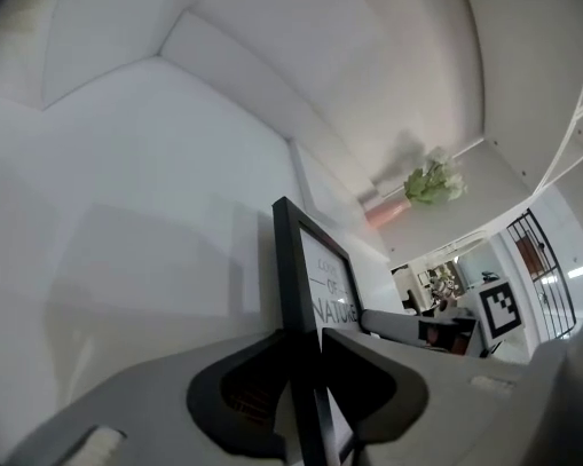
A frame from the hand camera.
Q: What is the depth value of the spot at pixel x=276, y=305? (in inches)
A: 5.0in
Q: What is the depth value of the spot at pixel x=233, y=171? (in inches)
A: 6.7in
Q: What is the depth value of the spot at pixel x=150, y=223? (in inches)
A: 3.5in
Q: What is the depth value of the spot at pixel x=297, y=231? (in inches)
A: 4.9in
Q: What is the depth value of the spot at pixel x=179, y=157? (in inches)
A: 5.0in
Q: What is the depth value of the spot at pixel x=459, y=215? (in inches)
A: 14.5in
